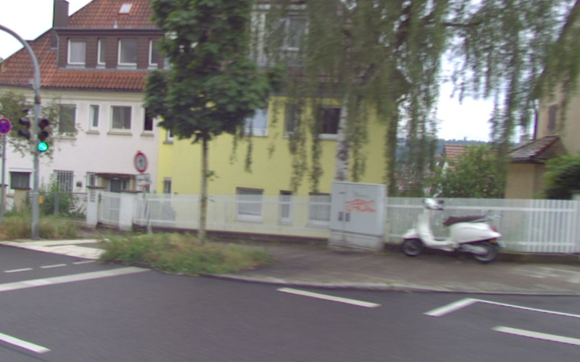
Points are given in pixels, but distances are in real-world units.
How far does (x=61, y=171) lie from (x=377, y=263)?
1815 cm

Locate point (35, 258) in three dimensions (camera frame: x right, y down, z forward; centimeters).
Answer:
(-526, 156, 1097)

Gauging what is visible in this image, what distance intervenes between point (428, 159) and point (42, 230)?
32.0 ft

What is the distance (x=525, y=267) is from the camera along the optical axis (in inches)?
427

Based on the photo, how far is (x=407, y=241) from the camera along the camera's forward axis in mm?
11630

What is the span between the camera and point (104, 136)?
79.0 feet

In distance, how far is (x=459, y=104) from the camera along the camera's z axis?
15.8 meters

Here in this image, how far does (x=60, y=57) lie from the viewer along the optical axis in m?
24.7

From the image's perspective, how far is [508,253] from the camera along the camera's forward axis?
11.1 meters

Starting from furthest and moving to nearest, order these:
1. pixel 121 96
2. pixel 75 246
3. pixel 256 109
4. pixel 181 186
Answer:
pixel 121 96 > pixel 181 186 > pixel 75 246 > pixel 256 109

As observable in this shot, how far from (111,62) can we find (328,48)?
16670mm

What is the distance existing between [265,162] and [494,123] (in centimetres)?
822

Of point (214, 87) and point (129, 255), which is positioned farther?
point (129, 255)

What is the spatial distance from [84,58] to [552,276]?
21518 mm

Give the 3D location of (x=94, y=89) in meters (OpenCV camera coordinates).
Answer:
(-8.63, -3.95, 23.71)

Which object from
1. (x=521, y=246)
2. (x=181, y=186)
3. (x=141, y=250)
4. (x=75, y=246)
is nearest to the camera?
(x=141, y=250)

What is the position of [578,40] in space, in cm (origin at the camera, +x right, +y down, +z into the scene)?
(610, -295, 1320)

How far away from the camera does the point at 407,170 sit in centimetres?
1342

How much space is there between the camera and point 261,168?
19947 millimetres

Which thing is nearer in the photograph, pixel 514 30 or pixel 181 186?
pixel 514 30

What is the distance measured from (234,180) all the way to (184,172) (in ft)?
6.09

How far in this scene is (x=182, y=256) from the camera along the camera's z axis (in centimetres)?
984

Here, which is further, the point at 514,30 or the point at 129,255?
the point at 514,30
